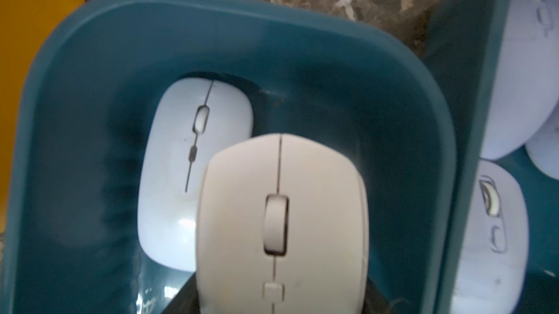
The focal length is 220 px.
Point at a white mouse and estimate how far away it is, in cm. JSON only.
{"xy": [283, 228], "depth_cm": 6.8}
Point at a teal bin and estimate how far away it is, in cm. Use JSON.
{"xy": [78, 251], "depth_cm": 10.2}
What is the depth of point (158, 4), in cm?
7.8
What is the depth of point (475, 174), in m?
0.08
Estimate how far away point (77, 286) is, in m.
0.10
